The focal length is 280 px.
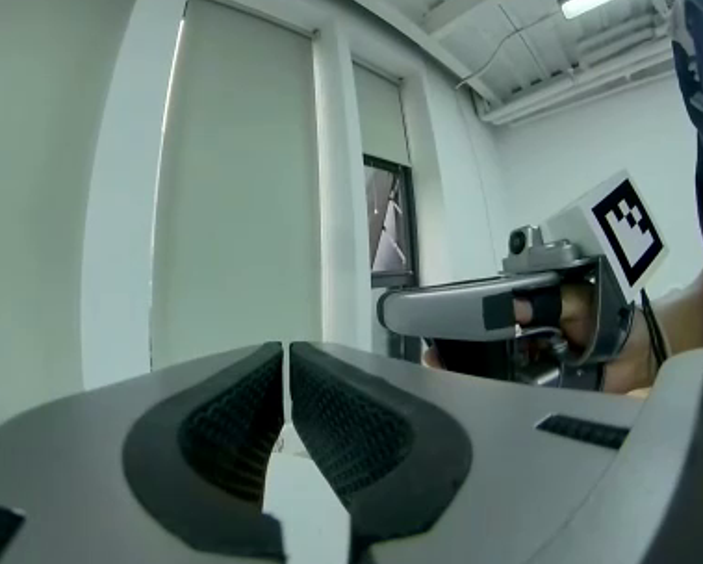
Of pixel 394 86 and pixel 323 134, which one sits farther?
pixel 394 86

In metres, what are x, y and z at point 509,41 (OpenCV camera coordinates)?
(1.527, -1.930, 1.823)

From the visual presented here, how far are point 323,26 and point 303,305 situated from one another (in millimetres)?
1611

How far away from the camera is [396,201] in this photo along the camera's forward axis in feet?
6.547

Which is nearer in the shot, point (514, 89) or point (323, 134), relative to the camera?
point (323, 134)

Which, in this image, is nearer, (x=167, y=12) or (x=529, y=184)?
(x=167, y=12)

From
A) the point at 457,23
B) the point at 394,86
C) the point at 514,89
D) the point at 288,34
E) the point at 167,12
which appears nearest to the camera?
the point at 167,12

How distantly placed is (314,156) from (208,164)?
565mm

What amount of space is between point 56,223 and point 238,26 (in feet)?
4.213

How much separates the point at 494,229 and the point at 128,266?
2668mm

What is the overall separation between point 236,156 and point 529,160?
3.027 meters

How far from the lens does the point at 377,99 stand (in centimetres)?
171.7

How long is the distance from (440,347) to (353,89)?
1509 millimetres

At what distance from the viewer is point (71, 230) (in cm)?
62.0

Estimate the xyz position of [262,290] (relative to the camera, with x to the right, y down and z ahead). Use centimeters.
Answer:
(-36.7, 4.4, 115.3)

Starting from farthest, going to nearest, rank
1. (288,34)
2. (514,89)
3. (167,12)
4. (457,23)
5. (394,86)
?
1. (514,89)
2. (394,86)
3. (457,23)
4. (288,34)
5. (167,12)

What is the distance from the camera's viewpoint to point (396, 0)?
133.0 centimetres

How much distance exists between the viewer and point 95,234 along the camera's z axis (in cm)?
59.6

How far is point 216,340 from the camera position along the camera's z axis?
1025mm

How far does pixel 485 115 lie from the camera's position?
8.346 ft

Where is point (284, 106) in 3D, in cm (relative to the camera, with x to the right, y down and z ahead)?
(-30.4, -86.5, 118.2)

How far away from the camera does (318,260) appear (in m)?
1.352

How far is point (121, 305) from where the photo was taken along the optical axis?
2.194 ft
